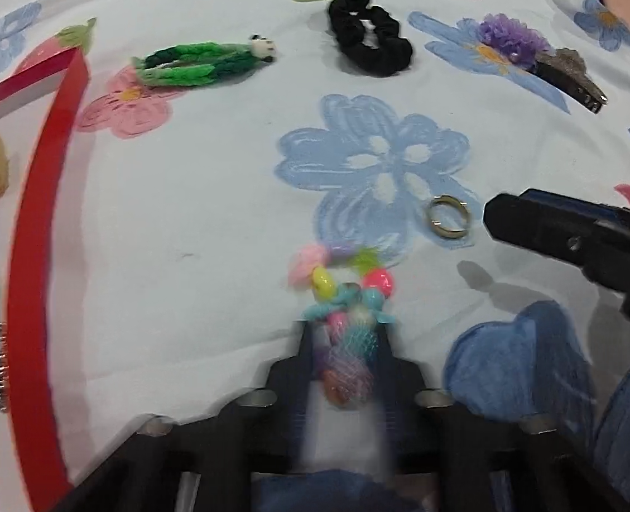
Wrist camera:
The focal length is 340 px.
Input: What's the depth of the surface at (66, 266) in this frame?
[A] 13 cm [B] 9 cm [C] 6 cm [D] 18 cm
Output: A
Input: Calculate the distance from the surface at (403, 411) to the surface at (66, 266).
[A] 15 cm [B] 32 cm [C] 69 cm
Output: A
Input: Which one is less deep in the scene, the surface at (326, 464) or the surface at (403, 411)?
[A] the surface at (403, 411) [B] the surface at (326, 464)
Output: A
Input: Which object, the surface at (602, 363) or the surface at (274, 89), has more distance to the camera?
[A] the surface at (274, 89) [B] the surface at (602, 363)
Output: A
